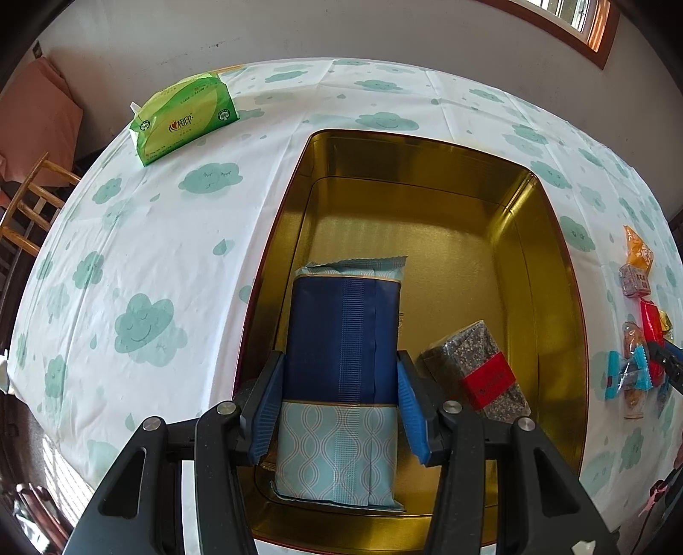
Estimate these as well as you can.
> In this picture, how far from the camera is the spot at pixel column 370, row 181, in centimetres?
19.8 cm
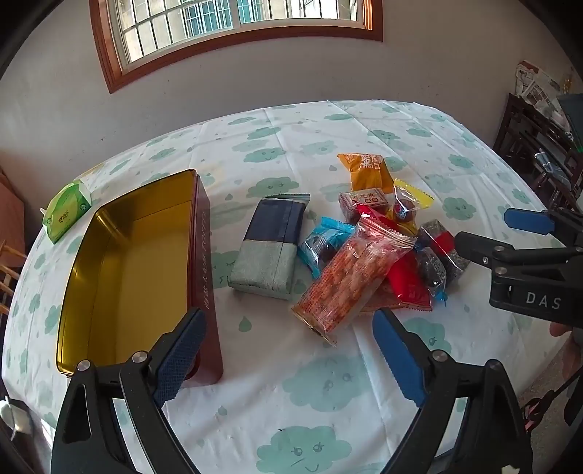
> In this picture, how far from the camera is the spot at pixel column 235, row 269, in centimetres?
19.5 cm
